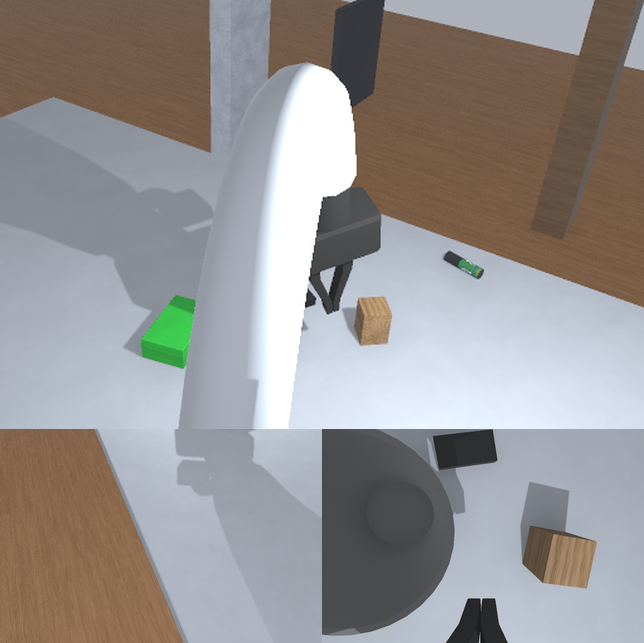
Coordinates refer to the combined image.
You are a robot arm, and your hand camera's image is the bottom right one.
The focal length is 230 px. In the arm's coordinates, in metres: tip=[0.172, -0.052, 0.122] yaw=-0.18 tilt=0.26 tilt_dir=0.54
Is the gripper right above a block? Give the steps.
Block: pixel (559, 556)
Going straight down, the gripper lands at: (470, 568)
Offset right in the picture ≈ 0.064 m
Offset up in the picture ≈ 0.021 m
Picture right, in the arm's axes = (cos(yaw), sin(yaw)) = (cos(-0.18), sin(-0.18)) = (0.984, -0.179)
Picture up, in the arm's axes = (-sin(yaw), cos(yaw)) = (0.179, 0.984)
Move = offset right × picture right + offset up × picture up = 0.064 × (0.984, -0.179) + 0.021 × (0.179, 0.984) = (0.067, 0.009) m
Target = tip + move = (0.172, -0.052) + (0.067, 0.009) = (0.239, -0.043) m
Length of the move = √(0.067² + 0.009²) = 0.068 m
Lined up (within 0.02 m)? 0.068 ≥ 0.02, so no
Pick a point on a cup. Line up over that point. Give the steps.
Cup: pixel (353, 529)
Going straight down, the gripper lands at: (470, 568)
Offset right in the picture ≈ -0.087 m
Offset up in the picture ≈ 0.045 m
Picture right, in the arm's axes = (cos(yaw), sin(yaw)) = (cos(-0.18), sin(-0.18)) = (0.984, -0.179)
Picture up, in the arm's axes = (-sin(yaw), cos(yaw)) = (0.179, 0.984)
Move = offset right × picture right + offset up × picture up = -0.087 × (0.984, -0.179) + 0.045 × (0.179, 0.984) = (-0.078, 0.060) m
Target = tip + move = (0.172, -0.052) + (-0.078, 0.060) = (0.094, 0.008) m
Length of the move = √((-0.078)² + 0.060²) = 0.098 m
Lined up before moving (within 0.02 m)? 0.098 ≥ 0.02, so no
